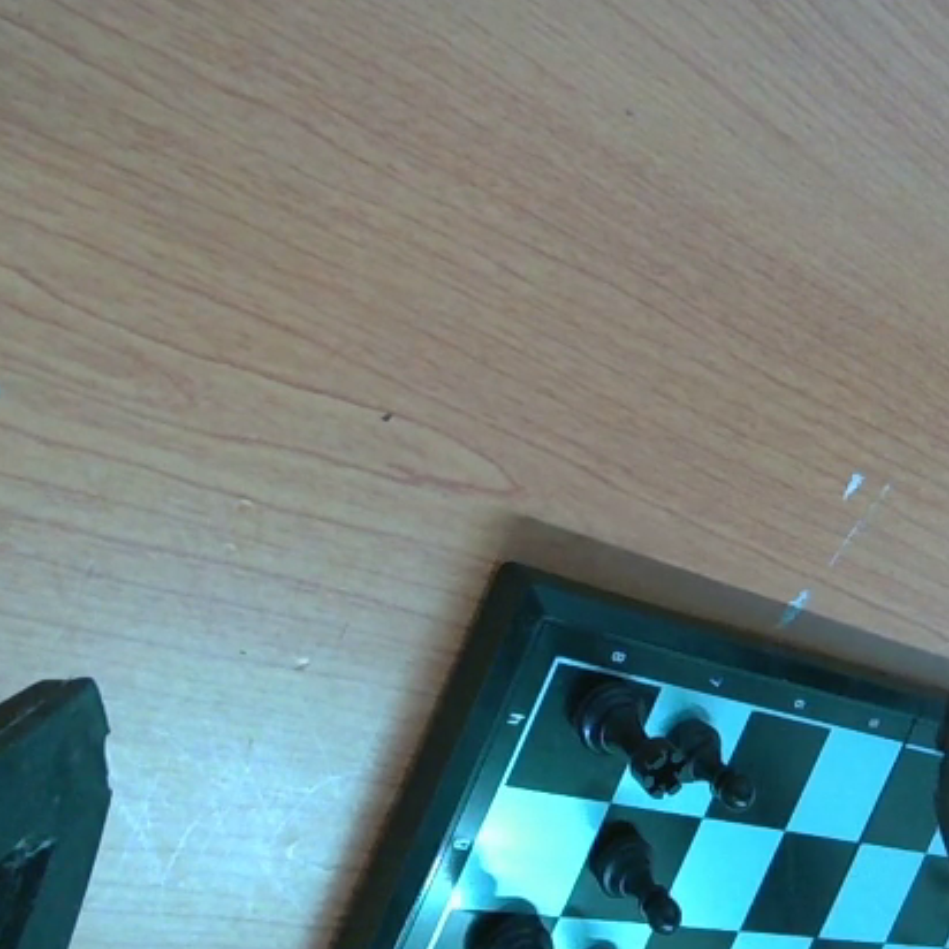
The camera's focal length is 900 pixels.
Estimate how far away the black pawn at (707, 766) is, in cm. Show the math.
Real size: about 2.3 cm
Opposite edges: (678, 723), (736, 809)
Size in the image = sqrt((736 - 678)^2 + (809 - 723)^2) = 104 px
Distance = focal length * real size / size in the image = 900 * 2.3 / 104 = 19.9 cm
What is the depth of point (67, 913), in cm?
8.8
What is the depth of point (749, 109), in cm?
21.2
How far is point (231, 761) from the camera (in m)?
0.195
